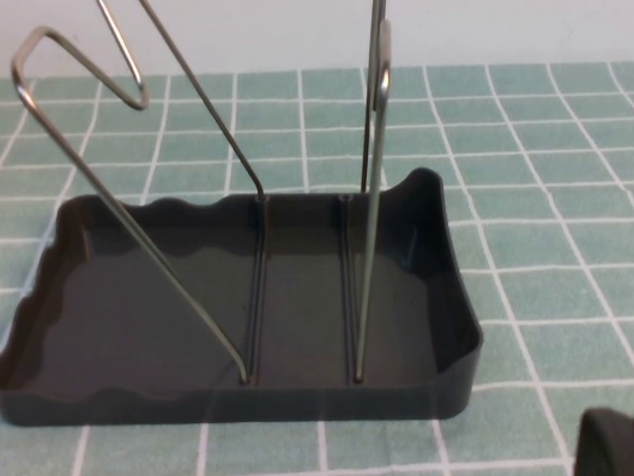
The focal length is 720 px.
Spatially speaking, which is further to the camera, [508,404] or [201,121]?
[201,121]

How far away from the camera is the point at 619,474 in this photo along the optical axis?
0.303 feet

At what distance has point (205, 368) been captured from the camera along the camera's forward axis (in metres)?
0.35

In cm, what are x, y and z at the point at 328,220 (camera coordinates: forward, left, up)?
(42.9, -0.7, 1.1)

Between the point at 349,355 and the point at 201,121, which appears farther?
the point at 201,121

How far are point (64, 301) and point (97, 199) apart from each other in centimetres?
6.6

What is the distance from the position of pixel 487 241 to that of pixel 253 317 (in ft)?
0.50

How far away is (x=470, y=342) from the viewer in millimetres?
328

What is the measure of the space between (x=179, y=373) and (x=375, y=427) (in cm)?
9.7

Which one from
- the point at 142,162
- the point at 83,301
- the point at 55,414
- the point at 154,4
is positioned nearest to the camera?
the point at 55,414

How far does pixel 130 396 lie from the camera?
308 mm

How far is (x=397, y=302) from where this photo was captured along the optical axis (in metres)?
0.39

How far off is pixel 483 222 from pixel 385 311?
0.355ft

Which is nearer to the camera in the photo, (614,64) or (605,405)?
(605,405)

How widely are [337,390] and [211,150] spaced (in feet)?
0.85

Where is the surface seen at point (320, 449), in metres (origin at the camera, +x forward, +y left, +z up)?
(0.310, -0.002, -0.091)

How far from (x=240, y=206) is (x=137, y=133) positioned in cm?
14.8

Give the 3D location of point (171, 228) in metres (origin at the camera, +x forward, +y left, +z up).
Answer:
(0.428, 0.084, 0.005)

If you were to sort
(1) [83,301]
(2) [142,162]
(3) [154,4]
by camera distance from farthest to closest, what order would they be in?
1. (3) [154,4]
2. (2) [142,162]
3. (1) [83,301]

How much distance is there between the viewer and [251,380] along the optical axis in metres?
0.34

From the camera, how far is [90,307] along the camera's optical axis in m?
0.38

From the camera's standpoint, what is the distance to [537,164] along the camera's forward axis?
50.9 cm

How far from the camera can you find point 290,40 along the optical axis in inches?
23.94
